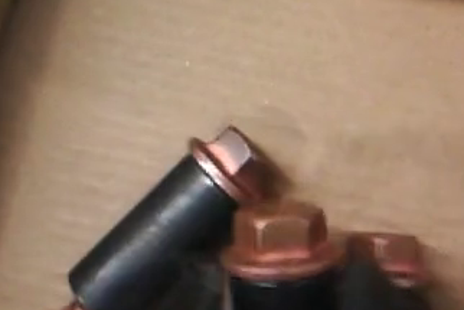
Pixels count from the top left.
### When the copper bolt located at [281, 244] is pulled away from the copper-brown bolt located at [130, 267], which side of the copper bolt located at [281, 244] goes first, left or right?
right

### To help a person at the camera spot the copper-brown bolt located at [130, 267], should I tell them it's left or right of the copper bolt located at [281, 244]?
left

